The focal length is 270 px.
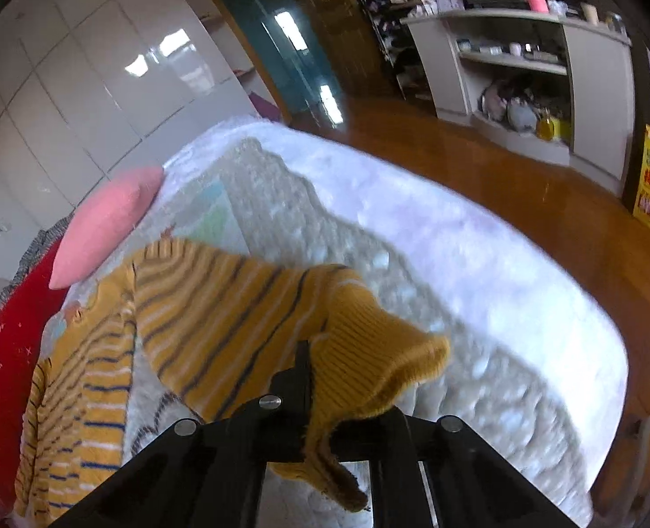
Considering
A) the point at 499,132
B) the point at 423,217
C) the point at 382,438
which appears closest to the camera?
the point at 382,438

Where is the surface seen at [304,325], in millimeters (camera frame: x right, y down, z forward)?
(-13, 39, 168)

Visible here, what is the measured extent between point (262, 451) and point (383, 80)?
2573 millimetres

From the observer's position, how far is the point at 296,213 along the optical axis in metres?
0.272

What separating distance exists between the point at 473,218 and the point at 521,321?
93 mm

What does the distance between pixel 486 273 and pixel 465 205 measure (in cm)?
7.2

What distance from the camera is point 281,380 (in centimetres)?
8.7

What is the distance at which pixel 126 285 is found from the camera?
13.56 inches

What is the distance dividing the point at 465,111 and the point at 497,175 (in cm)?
44.3

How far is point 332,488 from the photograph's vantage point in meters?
0.064

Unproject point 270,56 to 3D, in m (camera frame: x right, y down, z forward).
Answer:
(-0.547, -2.231, 2.248)

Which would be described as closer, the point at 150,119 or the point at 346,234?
the point at 346,234

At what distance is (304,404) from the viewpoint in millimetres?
75

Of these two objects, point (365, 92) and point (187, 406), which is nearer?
point (187, 406)

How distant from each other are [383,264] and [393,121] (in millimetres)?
1835

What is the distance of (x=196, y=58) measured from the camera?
1.402 m

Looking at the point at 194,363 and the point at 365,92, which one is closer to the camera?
the point at 194,363

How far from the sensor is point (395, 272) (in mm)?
179

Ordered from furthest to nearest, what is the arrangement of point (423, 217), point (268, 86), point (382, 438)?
point (268, 86) > point (423, 217) > point (382, 438)

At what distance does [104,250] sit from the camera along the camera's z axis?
0.517 meters

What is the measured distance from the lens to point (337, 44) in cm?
206.0

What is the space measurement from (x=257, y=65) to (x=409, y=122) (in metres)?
1.638

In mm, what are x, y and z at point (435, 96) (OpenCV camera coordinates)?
(641, -958, 1251)
